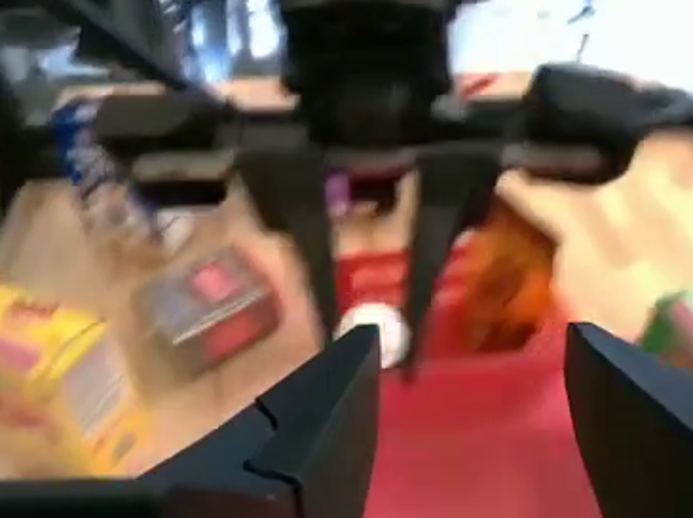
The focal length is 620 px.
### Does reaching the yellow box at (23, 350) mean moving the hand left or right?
To center on the yellow box, the arm must translate left.

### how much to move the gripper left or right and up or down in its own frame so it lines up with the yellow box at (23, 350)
The sideways and vertical offset from the gripper's axis to the yellow box at (23, 350) is 0.197 meters left and 0.087 meters down.

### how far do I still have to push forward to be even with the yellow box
Ignoring sideways offset, the yellow box is ahead of the fingertips along the gripper's axis by 0.152 meters.

